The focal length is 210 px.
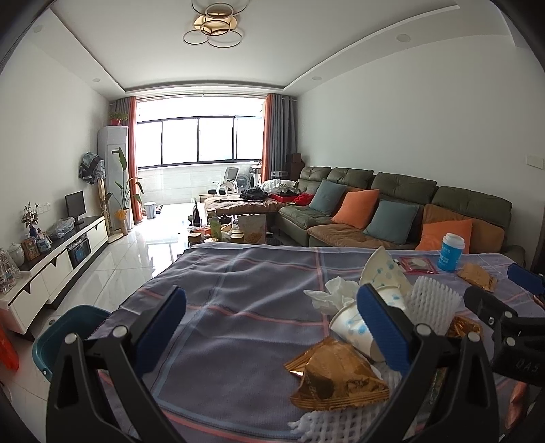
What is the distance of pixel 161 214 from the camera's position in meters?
3.754

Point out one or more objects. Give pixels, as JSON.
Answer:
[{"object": "teal bin", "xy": [64, 327]}]

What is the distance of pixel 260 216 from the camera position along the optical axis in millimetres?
1240

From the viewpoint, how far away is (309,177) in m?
2.916

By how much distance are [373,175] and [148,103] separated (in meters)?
4.146

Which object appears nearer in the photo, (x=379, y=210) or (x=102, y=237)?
(x=379, y=210)

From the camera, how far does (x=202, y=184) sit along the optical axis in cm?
463.1

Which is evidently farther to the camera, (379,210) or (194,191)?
(194,191)

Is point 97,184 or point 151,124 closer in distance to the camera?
point 97,184

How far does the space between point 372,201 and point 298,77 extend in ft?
7.928

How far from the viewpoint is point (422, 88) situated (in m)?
1.276

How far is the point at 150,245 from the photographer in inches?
91.45

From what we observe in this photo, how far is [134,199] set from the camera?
2.978m

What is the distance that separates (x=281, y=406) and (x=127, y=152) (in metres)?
3.848

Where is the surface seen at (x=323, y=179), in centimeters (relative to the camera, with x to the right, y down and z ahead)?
(60.8, -57.7, 248.0)

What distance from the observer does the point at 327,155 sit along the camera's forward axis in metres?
2.937

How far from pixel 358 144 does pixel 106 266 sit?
127.62 inches

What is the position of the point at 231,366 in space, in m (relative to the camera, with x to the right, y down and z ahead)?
(-0.043, 0.141, 0.174)
